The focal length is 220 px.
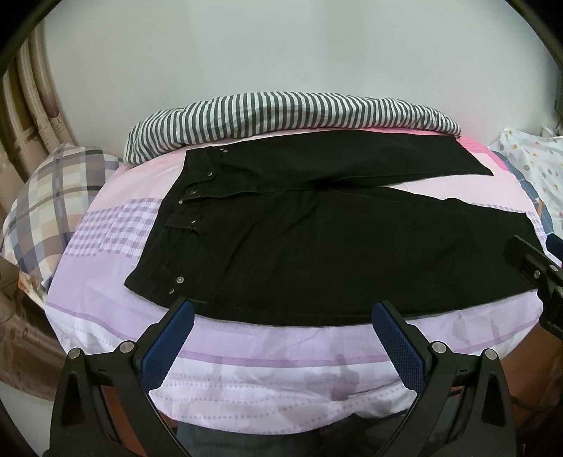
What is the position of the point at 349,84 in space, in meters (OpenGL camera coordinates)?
(0.198, 0.451, -0.499)

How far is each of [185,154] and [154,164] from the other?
89mm

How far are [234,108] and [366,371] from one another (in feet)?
1.720

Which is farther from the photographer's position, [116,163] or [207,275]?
[116,163]

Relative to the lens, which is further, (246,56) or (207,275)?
(246,56)

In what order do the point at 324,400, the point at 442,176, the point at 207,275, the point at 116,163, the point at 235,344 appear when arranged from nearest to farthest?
the point at 324,400 → the point at 235,344 → the point at 207,275 → the point at 442,176 → the point at 116,163

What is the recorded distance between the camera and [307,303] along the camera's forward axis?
0.710 feet

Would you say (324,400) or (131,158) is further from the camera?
(131,158)

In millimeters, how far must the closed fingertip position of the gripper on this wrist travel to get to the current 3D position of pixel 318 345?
97

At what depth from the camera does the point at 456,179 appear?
13.42 inches

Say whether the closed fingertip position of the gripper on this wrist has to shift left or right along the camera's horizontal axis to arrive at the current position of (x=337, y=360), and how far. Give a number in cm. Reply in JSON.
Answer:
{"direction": "right", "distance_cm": 5.2}

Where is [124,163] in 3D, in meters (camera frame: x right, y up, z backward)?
(-0.443, 0.209, -0.462)

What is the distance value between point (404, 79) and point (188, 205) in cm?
69.9

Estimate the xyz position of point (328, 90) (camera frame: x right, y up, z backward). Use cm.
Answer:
(13.5, 43.3, -52.0)

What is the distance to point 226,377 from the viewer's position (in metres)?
0.170

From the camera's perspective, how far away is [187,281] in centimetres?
24.0

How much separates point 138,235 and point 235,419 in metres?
0.314

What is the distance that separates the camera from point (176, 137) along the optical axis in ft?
1.412

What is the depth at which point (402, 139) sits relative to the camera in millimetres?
431

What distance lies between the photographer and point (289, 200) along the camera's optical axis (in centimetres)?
30.7

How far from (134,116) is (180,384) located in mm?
806

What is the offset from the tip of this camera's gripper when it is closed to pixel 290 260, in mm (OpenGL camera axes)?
(10, 9, -120)

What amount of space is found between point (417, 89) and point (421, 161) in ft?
1.162

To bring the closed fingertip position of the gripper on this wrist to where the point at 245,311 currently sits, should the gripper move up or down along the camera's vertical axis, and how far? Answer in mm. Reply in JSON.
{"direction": "down", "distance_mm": 43}

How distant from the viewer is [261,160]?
380mm

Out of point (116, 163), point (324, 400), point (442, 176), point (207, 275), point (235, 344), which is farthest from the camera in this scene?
point (116, 163)

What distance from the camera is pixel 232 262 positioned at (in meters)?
0.254
